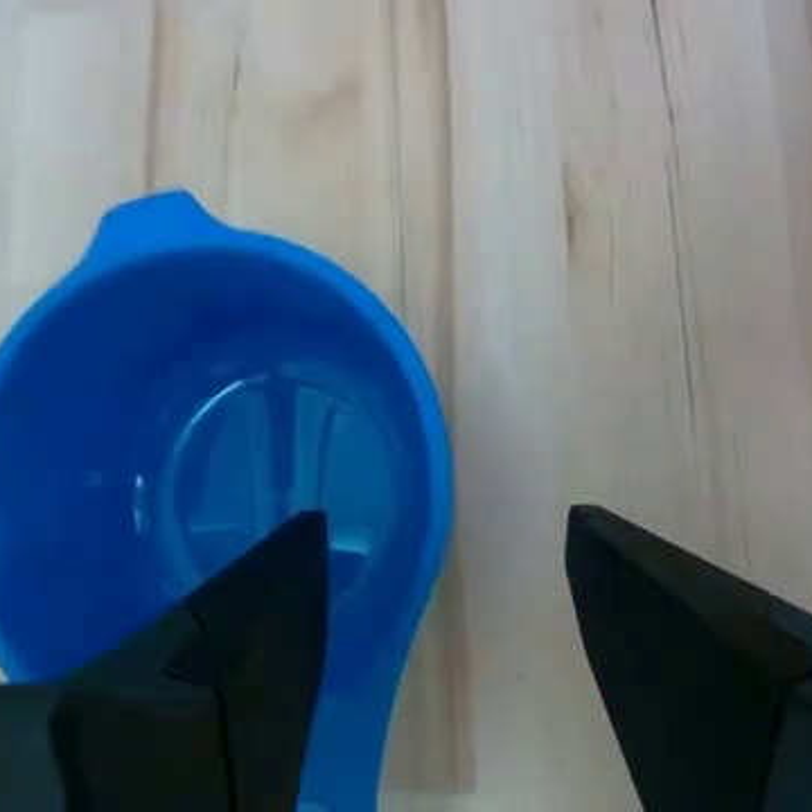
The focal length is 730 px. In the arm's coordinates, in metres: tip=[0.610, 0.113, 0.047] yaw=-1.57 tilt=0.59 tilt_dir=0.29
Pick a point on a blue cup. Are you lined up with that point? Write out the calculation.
Blue cup: pixel (204, 398)
Going straight down, the gripper lands at: (446, 541)
Error right in the picture ≈ -0.053 m
Error up in the picture ≈ 0.031 m
Picture right, in the arm's axes = (cos(yaw), sin(yaw)) = (cos(-1.57), sin(-1.57)) = (0.001, -1.000)
Picture up, in the arm's axes = (-sin(yaw), cos(yaw)) = (1.000, 0.001)
Move = error right · picture right + error up · picture up = -0.053 · (0.001, -1.000) + 0.031 · (1.000, 0.001) = (0.031, 0.053) m
New position = tip + move = (0.610, 0.113) + (0.031, 0.053) = (0.641, 0.166) m
Distance to move = √(0.031² + 0.053²) = 0.061 m
Lined up (within 0.02 m)? 0.061 ≥ 0.02, so no
